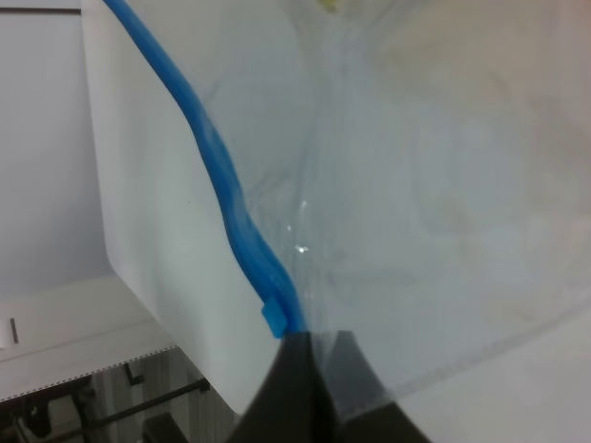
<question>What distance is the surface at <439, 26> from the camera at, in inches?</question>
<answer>9.5 in</answer>
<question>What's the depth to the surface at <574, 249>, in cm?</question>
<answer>21.8 cm</answer>
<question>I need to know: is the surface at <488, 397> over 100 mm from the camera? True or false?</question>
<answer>true</answer>
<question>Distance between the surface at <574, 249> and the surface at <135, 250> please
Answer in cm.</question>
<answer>57.8 cm</answer>
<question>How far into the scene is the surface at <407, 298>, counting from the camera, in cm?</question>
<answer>29.6 cm</answer>
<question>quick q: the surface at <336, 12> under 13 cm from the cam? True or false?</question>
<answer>false</answer>
